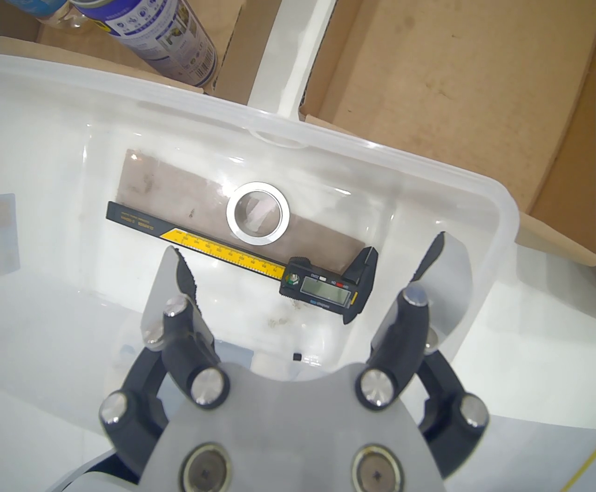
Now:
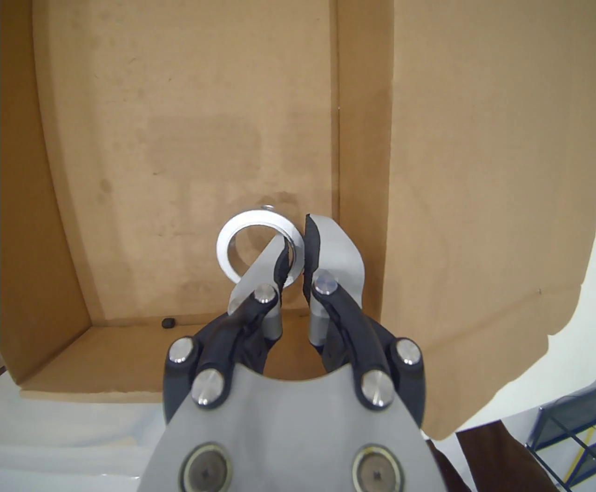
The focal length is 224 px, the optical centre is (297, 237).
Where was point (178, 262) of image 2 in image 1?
[426, 118]
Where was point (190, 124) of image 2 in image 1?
[496, 18]
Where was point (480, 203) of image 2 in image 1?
out of view
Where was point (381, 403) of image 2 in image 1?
on the gripper
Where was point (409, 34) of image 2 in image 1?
out of view
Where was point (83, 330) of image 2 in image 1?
hidden
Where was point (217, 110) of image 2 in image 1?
[518, 21]
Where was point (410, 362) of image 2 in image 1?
on the gripper
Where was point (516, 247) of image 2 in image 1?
out of view
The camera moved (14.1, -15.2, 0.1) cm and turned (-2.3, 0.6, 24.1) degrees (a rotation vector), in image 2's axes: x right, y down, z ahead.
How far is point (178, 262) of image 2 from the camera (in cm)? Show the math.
Match in image 1: (426, 118)
Lens distortion: small
Without the rotation = (426, 118) rotated by (2.3, -0.6, -24.1) degrees = (363, 64)
Disparity in y = 64 − 262 = -198 px
Pixels from centre = 64 − 237 = -173 px
Depth = (focal length × move down − pixels from centre × move ahead) ÷ disparity = (224 × (-15.2) − (-173) × 0.1) ÷ (-198) = (-3404.8 − (-17.3)) ÷ (-198) = -3387.5 ÷ (-198) = 17.1 cm
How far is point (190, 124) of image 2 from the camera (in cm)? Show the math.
Match in image 1: (496, 18)
Lens distortion: too large to triangulate
Depth by eye ≈ 14.4 cm
